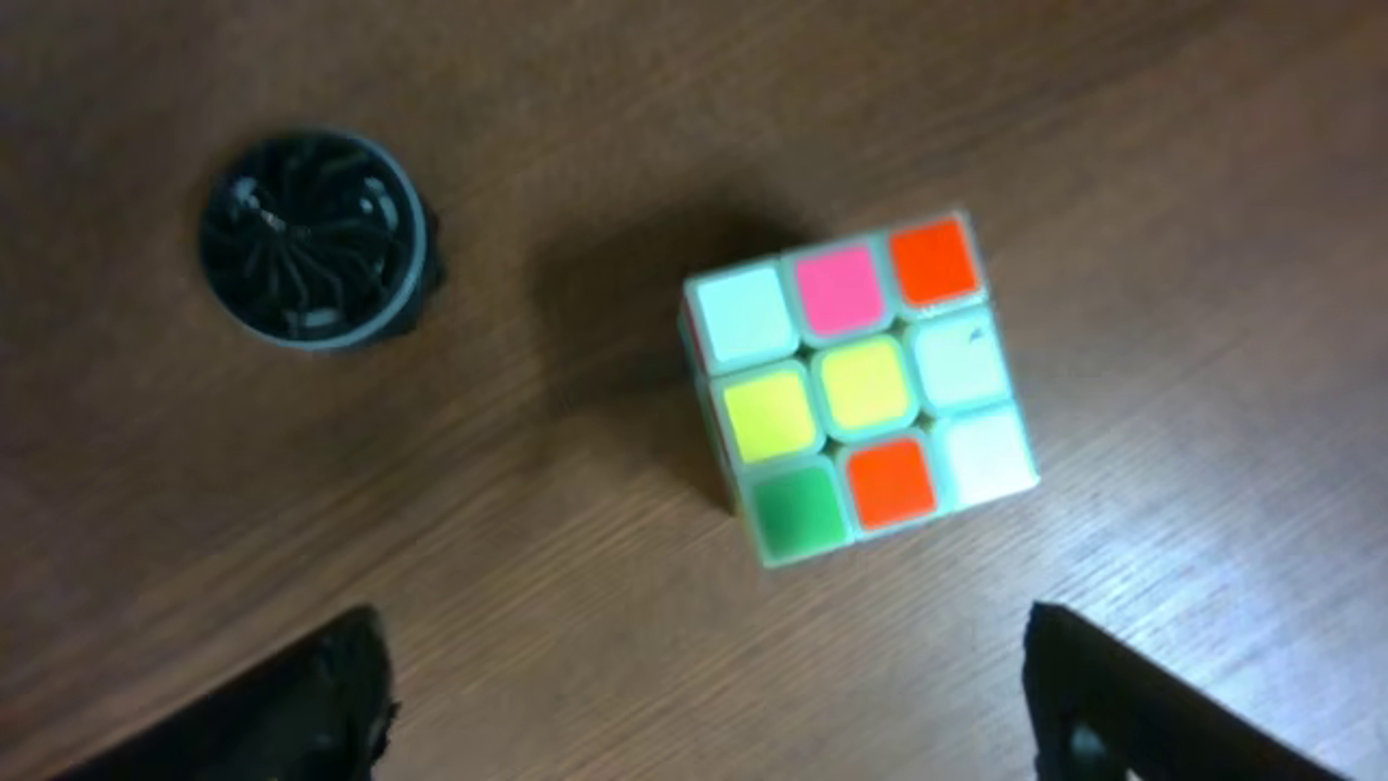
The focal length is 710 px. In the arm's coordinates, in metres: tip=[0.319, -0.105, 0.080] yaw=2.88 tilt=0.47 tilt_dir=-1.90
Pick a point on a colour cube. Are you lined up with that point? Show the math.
Colour cube: at (840, 333)
Going straight down, the gripper lands at: (676, 536)
Offset right in the picture ~ 0.029 m
Offset up in the picture ~ 0.046 m
Picture right, in the arm's axes = (cos(yaw), sin(yaw)) = (cos(2.88), sin(2.88)) = (-0.966, 0.259)
Picture up, in the arm's axes = (-sin(yaw), cos(yaw)) = (-0.259, -0.966)
Move = offset right * picture right + offset up * picture up = 0.029 * (-0.966, 0.259) + 0.046 * (-0.259, -0.966) = (-0.040, -0.037) m
Goal = tip + move = (0.319, -0.105) + (-0.040, -0.037) = (0.279, -0.142) m
Length of the move = sqrt((-0.040)**2 + (-0.037)**2) = 0.054 m
Lined up (within 0.02 m)? 0.054 >= 0.02, so no
